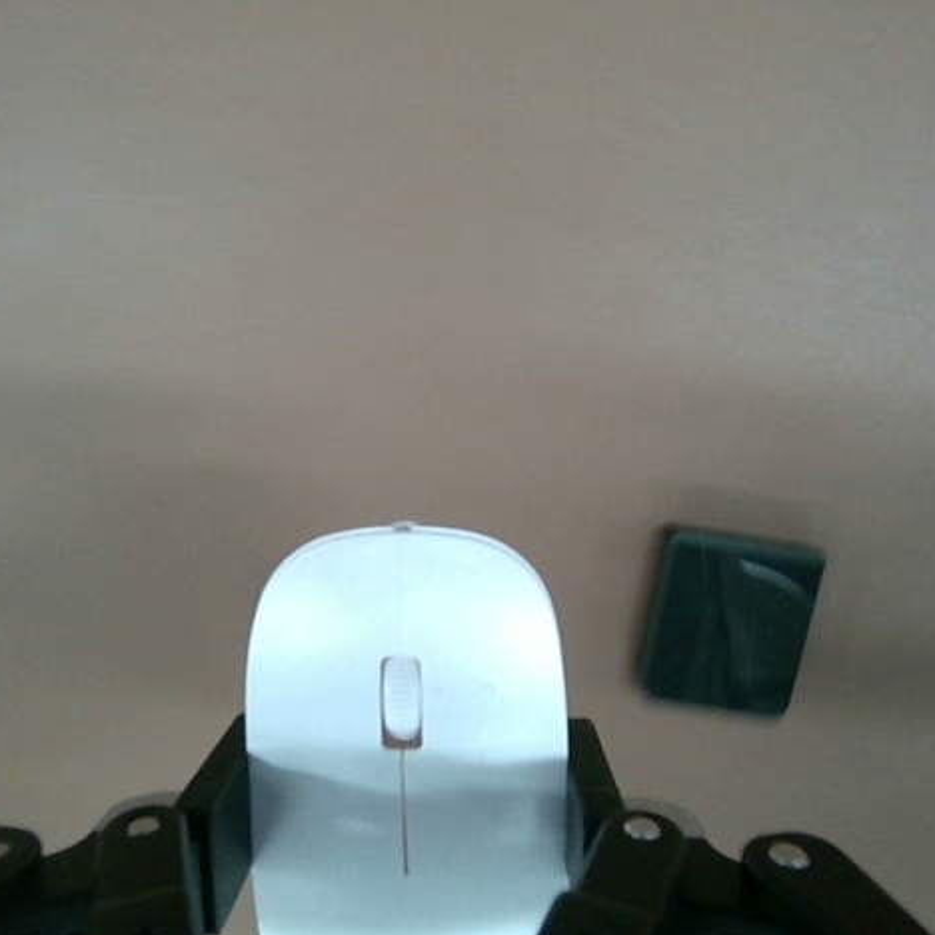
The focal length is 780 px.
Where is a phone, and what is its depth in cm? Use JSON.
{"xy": [734, 618], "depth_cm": 35.6}
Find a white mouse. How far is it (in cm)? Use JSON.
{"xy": [406, 700], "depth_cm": 14.3}
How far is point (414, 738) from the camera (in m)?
0.143
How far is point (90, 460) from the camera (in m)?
0.357
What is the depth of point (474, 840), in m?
0.145
